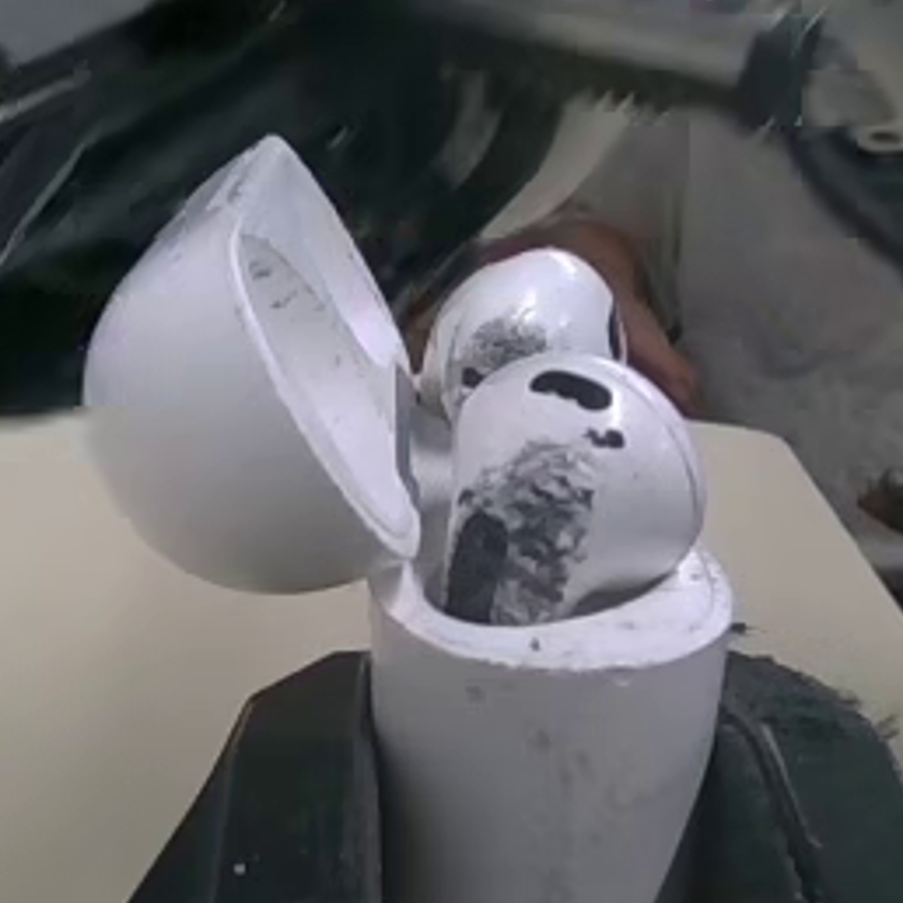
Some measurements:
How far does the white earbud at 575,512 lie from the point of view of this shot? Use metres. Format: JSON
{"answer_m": 0.071}

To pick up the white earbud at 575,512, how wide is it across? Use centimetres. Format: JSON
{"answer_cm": 1.3}

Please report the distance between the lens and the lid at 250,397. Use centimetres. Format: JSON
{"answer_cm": 7.3}

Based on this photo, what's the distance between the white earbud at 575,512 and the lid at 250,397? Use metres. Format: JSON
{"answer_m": 0.018}

